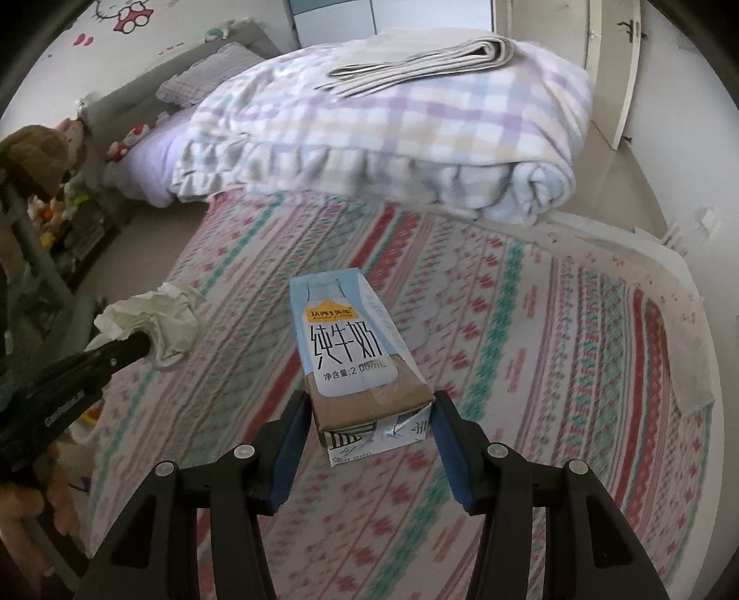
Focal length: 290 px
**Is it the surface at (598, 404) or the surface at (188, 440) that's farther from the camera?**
the surface at (188, 440)

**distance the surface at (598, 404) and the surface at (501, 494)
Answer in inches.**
roughly 7.9 inches

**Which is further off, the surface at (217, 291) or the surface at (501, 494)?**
the surface at (217, 291)

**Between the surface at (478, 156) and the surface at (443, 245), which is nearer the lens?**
the surface at (478, 156)

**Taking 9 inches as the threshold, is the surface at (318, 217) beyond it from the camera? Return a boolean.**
true

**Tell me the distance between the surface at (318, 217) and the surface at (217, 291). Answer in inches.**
roughly 5.8 inches

